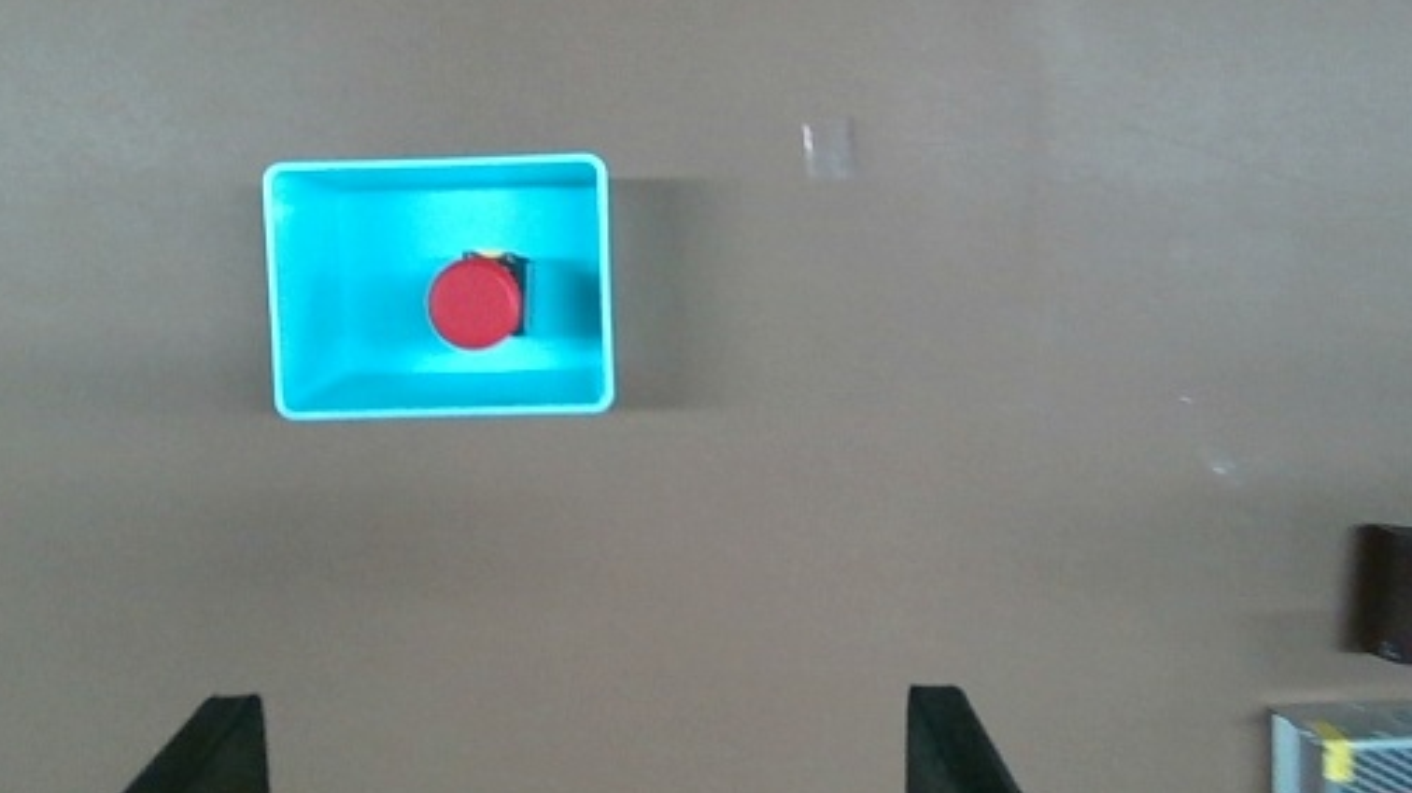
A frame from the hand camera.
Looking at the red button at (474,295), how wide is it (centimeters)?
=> About 3.8 cm
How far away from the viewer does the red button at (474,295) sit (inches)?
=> About 17.6 in
